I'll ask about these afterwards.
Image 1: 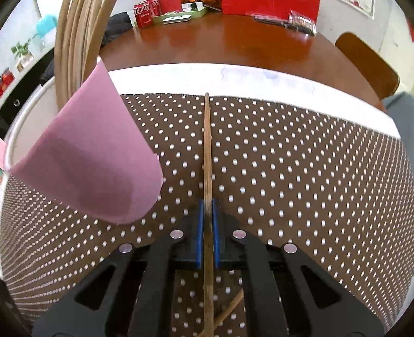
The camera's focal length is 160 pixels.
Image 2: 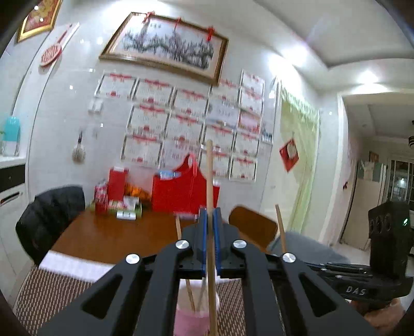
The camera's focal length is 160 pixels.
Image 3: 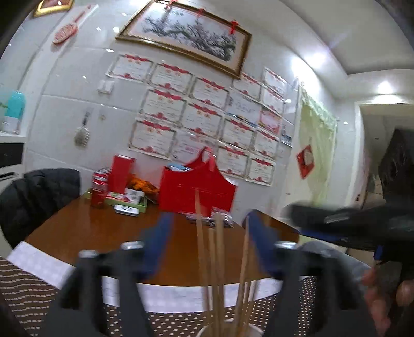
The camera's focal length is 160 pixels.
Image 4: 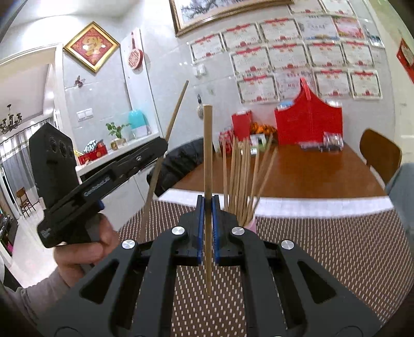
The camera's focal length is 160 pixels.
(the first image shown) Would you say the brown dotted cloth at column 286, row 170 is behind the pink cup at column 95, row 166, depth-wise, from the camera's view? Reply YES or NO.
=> YES
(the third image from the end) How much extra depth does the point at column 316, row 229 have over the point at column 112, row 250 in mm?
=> My estimate is 1309mm.
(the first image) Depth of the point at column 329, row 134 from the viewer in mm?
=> 145mm, roughly.
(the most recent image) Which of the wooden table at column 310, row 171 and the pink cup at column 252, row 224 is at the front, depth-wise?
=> It's the pink cup.
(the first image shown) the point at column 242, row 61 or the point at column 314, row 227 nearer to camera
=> The point at column 314, row 227 sits closer.
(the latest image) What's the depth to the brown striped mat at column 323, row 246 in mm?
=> 229mm from the camera.
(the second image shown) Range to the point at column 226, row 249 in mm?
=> 80mm, roughly.
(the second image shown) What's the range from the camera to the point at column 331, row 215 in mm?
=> 1607mm.
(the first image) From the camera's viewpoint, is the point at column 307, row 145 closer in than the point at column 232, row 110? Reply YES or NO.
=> YES
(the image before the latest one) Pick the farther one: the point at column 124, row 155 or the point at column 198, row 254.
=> I think the point at column 124, row 155.
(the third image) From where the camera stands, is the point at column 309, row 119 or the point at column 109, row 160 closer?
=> The point at column 109, row 160 is closer.
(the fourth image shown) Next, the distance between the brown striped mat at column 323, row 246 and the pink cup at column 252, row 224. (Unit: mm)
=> Somewhere around 182mm.
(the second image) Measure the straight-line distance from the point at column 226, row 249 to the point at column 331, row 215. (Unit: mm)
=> About 2303mm.
